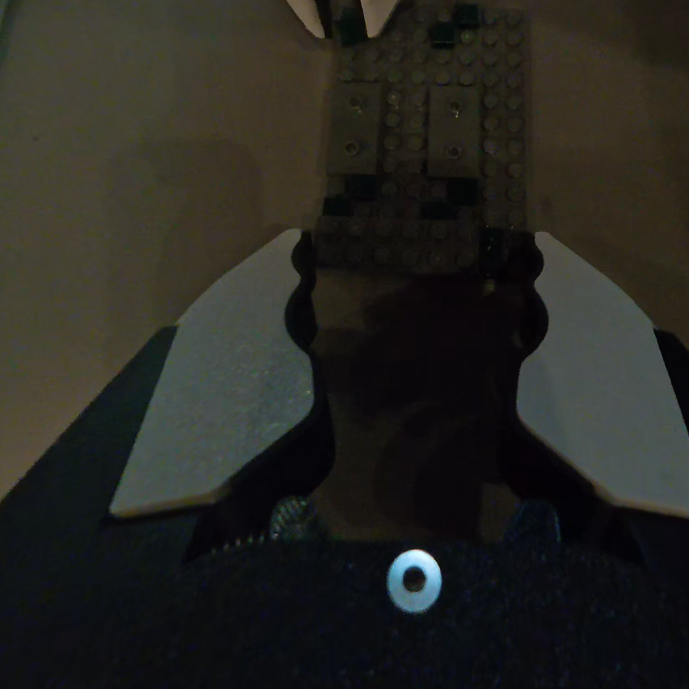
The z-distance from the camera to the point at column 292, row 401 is 7.9 cm.
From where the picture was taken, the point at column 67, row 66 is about 17.8 cm away.
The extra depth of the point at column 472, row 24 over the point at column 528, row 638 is 8.7 cm.
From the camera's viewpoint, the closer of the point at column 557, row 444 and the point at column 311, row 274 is the point at column 557, row 444.
